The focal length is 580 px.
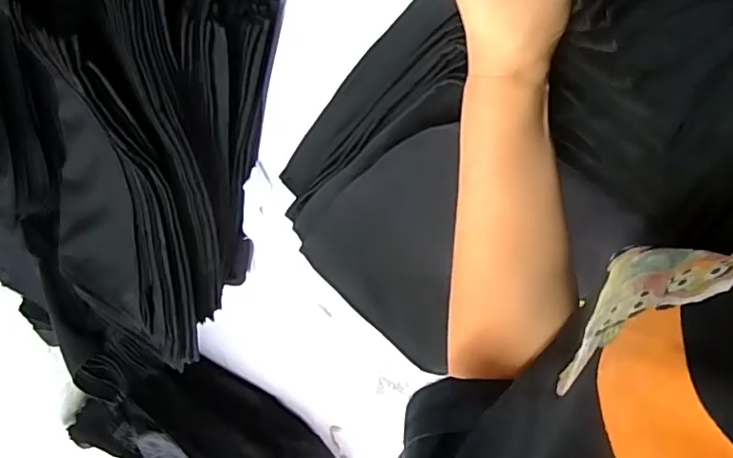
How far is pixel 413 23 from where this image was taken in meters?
0.414

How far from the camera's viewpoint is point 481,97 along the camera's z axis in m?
0.325

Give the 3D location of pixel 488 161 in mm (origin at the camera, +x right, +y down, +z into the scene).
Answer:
(69, -39, 328)

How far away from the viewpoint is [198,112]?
0.556m

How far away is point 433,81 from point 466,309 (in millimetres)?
167

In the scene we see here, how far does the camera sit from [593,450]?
0.161m

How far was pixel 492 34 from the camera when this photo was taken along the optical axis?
0.303 metres

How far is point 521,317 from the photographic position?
32.1cm

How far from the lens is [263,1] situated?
515 mm

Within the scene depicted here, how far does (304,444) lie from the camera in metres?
1.231

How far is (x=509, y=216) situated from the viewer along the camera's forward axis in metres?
0.322

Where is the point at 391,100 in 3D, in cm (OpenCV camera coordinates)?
(1.6, -9.8, 44.8)

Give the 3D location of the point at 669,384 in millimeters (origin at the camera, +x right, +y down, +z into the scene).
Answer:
(83, 45, 143)
